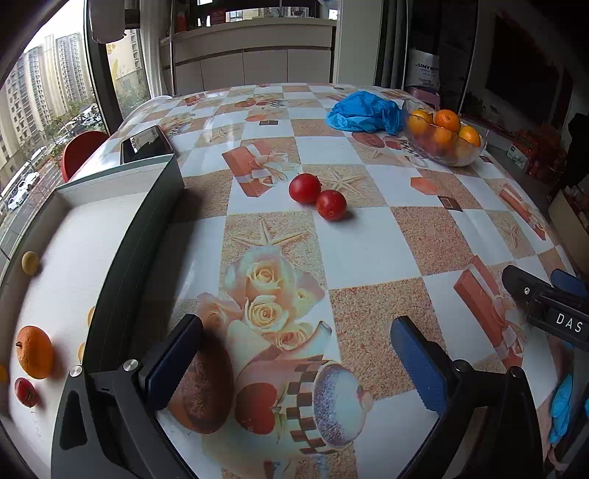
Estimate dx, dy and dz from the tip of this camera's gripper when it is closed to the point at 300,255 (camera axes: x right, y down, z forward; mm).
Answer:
(2, -33, 12)

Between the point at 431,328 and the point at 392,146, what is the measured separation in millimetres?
228

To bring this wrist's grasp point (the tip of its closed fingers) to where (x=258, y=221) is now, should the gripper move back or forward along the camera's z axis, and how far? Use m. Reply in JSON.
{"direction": "forward", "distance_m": 0.029}

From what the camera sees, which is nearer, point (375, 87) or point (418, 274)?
point (418, 274)

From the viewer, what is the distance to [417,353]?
7.7 centimetres

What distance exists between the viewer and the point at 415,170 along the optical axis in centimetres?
21.4

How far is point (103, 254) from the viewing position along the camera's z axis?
13.5cm

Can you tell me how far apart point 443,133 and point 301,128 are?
176 mm

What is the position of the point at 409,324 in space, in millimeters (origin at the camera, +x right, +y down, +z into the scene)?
(53, 35, 95)

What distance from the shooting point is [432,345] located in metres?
0.077

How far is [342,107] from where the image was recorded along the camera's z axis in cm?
26.8

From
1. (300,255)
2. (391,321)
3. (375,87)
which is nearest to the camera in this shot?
(391,321)

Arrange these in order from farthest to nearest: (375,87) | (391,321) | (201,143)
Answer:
(375,87) → (201,143) → (391,321)

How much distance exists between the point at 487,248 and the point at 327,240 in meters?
0.150

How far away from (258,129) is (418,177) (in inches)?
8.04

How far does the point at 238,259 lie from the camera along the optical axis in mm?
140

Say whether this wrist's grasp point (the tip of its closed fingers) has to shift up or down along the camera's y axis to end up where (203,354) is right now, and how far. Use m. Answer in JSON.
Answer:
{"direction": "down", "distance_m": 0.019}

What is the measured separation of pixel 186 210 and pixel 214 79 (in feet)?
5.047

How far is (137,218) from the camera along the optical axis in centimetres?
11.6

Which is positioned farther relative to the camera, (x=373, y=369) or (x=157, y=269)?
(x=157, y=269)

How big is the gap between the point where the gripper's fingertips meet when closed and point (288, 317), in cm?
1.3

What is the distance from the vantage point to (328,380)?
0.097 metres

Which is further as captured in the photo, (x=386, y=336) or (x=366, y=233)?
(x=366, y=233)

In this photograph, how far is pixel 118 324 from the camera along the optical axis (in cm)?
9.3

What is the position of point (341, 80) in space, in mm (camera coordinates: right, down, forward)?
(284, -1110, 1143)

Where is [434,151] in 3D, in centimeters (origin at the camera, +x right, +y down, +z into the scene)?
(16.6, -12.1, 21.8)
